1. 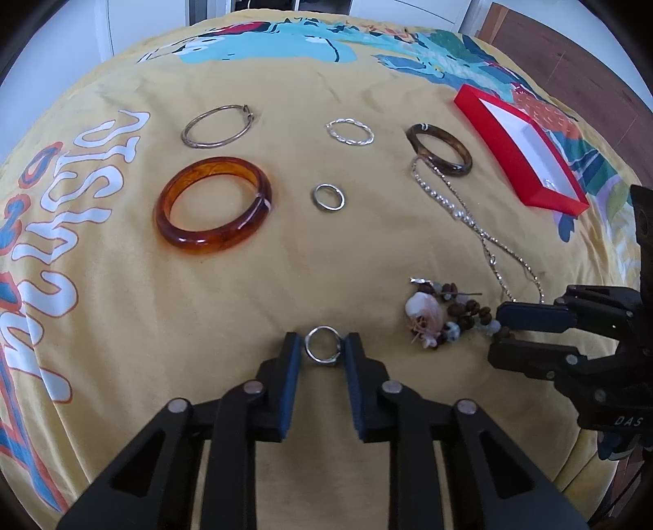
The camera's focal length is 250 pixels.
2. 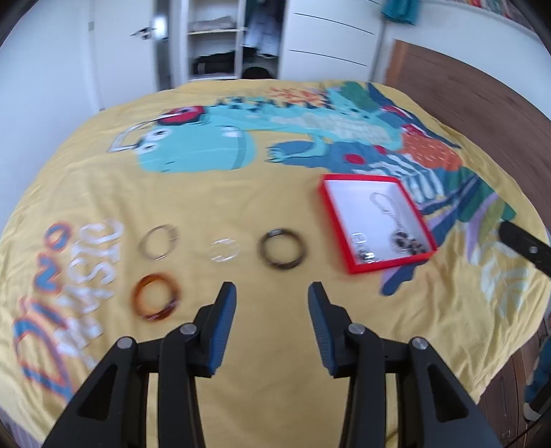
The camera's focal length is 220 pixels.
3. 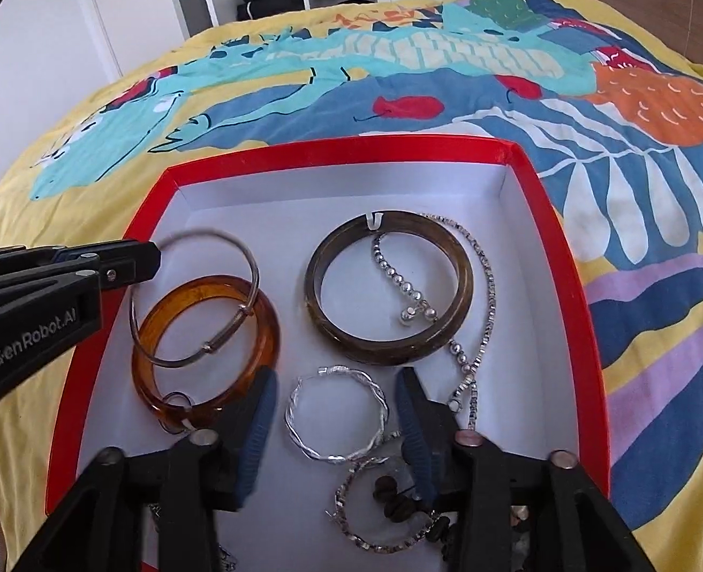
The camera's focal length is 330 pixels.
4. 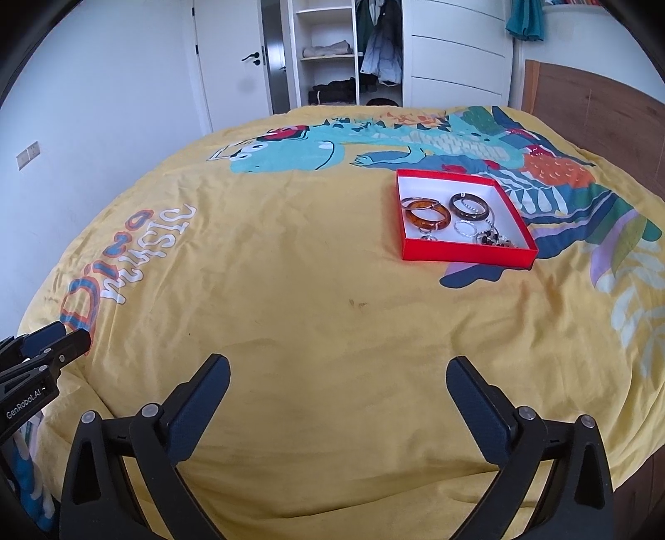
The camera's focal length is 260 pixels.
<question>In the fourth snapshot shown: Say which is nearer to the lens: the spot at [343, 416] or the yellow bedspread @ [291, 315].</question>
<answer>spot at [343, 416]</answer>
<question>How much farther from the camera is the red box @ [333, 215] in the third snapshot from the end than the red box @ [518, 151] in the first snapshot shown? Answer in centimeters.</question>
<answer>19.0</answer>
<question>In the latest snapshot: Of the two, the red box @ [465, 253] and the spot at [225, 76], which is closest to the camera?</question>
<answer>red box @ [465, 253]</answer>
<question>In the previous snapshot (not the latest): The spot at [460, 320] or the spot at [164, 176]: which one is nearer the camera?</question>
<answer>spot at [460, 320]</answer>
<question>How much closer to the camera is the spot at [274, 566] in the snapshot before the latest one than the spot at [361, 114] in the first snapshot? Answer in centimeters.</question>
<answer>12.1</answer>
